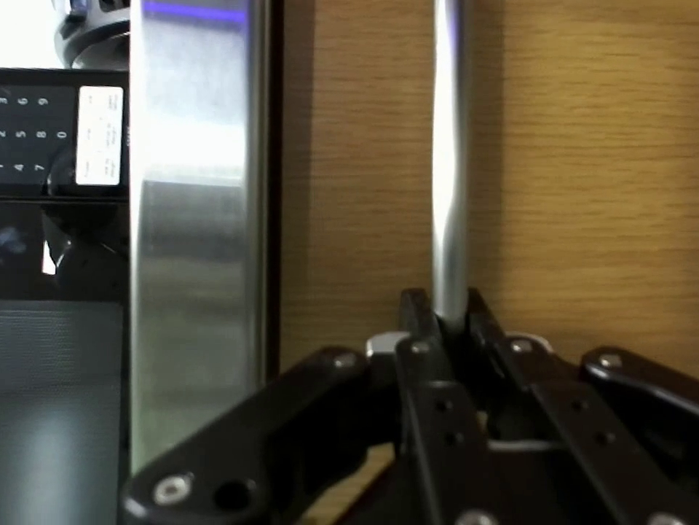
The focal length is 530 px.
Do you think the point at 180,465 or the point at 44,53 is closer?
the point at 180,465

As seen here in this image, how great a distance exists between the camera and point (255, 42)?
0.154 m

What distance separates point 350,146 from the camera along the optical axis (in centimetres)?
16.8

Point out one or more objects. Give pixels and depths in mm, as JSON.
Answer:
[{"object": "wood grain", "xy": [599, 182], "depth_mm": 174}]

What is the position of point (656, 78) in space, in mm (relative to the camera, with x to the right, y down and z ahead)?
(101, -61, 178)

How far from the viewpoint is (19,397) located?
1.147 feet

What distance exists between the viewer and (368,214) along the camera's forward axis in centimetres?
16.9

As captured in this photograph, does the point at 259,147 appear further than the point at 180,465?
Yes

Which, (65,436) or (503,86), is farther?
(65,436)

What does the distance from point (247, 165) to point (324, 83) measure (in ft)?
0.123

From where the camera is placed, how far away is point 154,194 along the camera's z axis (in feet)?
0.505

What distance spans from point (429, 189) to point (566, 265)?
50mm

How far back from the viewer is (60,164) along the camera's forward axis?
0.351 metres

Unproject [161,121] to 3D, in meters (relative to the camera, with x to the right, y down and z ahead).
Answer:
(-0.054, -0.041, 0.153)

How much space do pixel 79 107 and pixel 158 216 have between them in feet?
0.828

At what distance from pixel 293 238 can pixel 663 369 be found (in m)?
0.103

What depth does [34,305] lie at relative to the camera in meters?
0.351

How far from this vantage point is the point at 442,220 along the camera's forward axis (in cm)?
15.5
